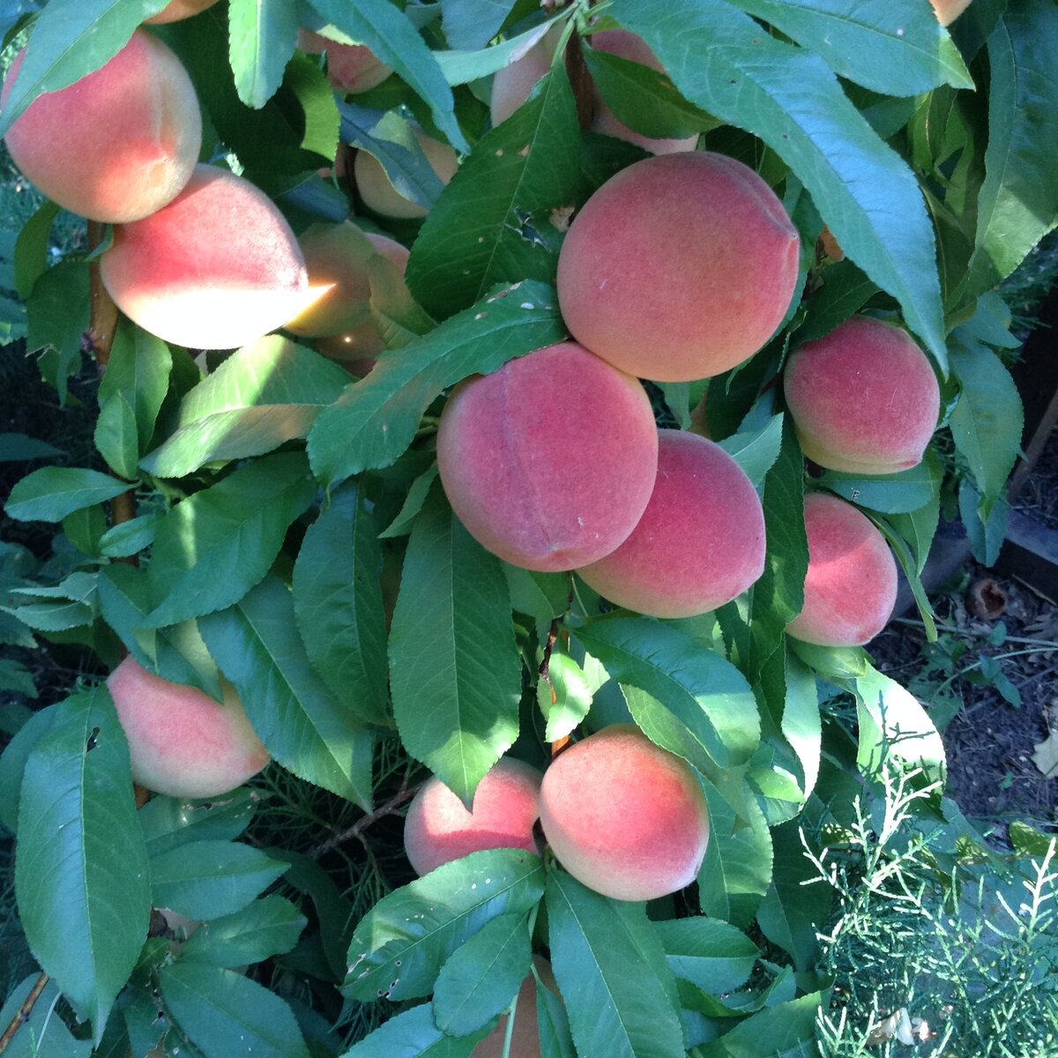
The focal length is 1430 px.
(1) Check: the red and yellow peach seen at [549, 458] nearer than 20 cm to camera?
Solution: No
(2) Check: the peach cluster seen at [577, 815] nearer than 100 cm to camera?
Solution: Yes
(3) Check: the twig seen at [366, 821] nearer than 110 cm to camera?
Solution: Yes
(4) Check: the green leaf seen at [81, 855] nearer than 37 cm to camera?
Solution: No
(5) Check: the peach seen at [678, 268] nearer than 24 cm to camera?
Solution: No
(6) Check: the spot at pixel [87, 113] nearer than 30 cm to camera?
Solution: No
